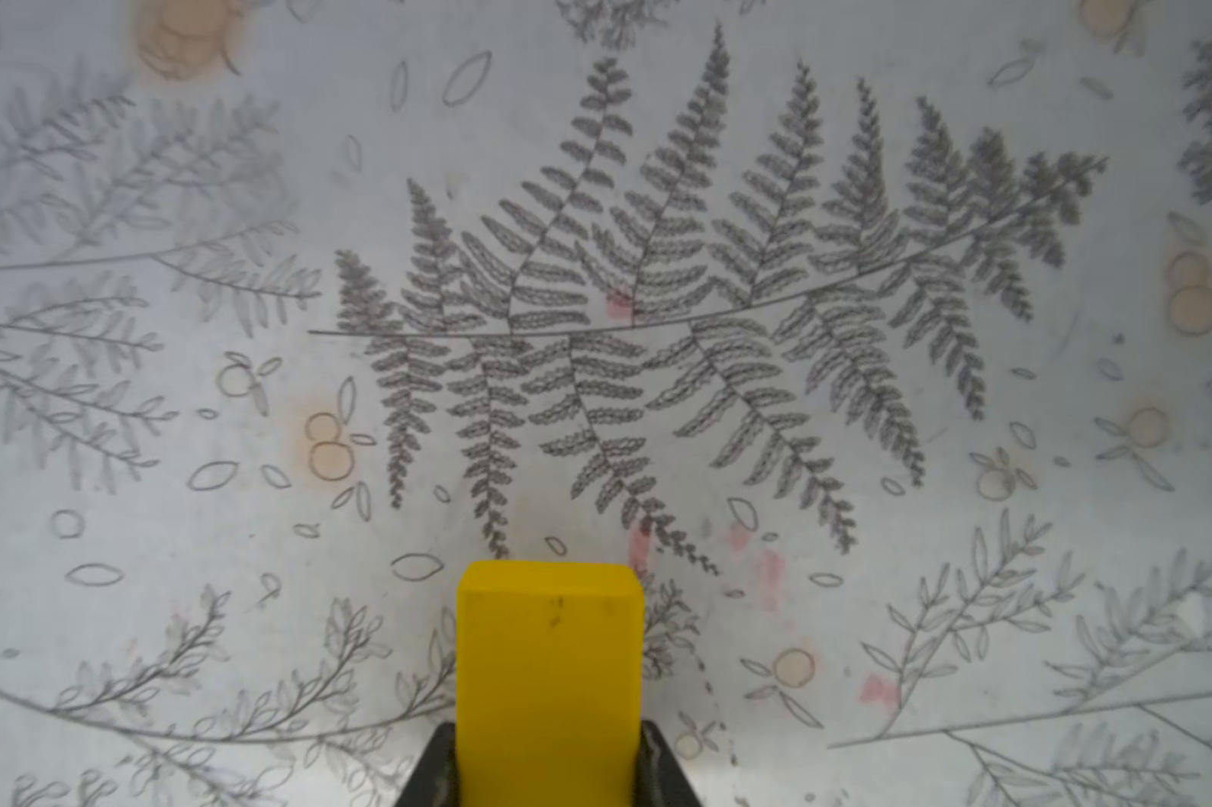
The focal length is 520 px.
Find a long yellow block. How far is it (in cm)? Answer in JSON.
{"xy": [549, 621], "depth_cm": 8.0}
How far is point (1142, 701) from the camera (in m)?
0.112
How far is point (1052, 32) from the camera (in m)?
0.103
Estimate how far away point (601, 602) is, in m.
0.080
